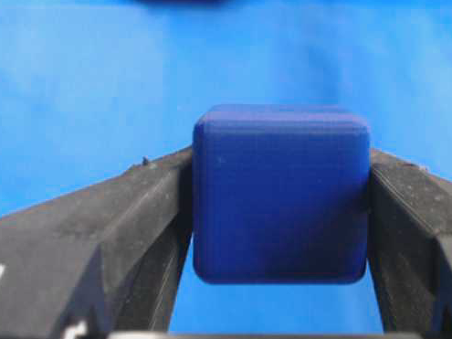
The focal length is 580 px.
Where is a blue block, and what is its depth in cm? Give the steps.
Position in the image: (280, 172)
Endpoints: (194, 194), (365, 194)
Size in the image = 365 - 194 = 171 px
Physical size ~ 4.0 cm
Distance from the camera = focal length * physical size / size in the image = 580 * 4.0 / 171 = 13.6 cm
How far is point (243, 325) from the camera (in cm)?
38.5
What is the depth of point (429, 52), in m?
0.568
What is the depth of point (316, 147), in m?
0.135
